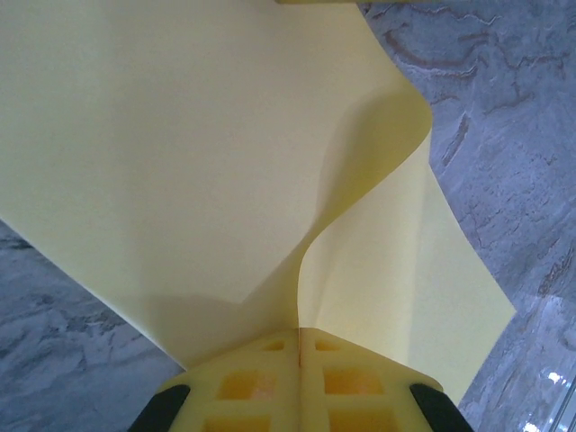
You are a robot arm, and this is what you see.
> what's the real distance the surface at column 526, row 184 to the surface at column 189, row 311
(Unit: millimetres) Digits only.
170
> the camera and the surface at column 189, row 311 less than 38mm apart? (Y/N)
N
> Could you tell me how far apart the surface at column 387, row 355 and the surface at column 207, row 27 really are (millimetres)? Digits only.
109
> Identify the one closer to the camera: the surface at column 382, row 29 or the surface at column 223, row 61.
surface at column 223, row 61
